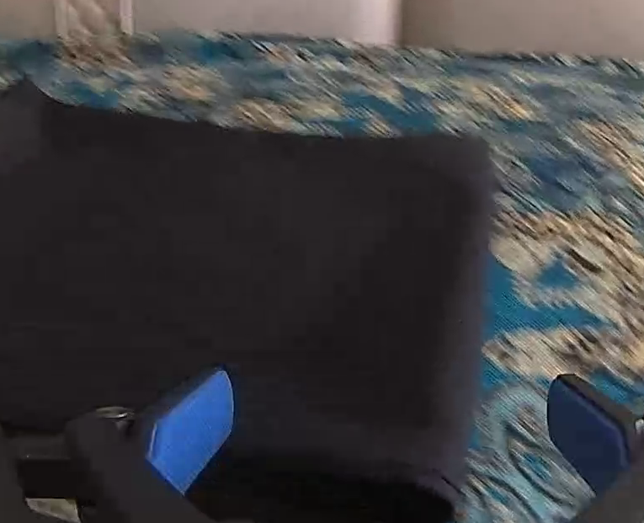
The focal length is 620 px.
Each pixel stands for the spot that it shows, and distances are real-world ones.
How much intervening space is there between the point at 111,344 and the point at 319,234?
0.108m

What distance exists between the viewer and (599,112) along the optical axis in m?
0.430

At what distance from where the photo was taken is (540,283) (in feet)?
0.895

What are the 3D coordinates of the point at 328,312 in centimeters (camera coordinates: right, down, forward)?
(0.3, 2.1, 25.7)

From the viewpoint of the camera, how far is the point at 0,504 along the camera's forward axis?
6.6 cm

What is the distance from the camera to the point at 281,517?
0.643 feet

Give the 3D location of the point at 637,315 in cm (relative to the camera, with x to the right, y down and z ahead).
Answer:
(14.0, 2.6, 25.5)

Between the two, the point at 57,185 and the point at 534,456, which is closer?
the point at 534,456

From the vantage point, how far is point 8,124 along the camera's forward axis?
36.7cm

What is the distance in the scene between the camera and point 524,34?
1.921 feet

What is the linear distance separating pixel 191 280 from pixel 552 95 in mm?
336

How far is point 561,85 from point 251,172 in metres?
0.312

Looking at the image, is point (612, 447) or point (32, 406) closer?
point (612, 447)

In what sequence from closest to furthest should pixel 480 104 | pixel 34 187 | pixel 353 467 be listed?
pixel 353 467 < pixel 34 187 < pixel 480 104

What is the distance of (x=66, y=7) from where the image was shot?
1.999 feet

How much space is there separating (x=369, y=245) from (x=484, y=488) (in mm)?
126

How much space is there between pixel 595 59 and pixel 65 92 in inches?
19.85

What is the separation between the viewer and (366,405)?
215mm

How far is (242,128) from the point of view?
1.184 feet

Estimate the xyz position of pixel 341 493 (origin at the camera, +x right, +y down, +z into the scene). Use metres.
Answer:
(0.005, 0.075, 0.193)

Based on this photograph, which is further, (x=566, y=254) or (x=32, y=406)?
(x=566, y=254)

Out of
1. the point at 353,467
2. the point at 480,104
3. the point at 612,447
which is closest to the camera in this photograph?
the point at 612,447

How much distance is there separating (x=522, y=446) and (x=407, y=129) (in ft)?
0.786
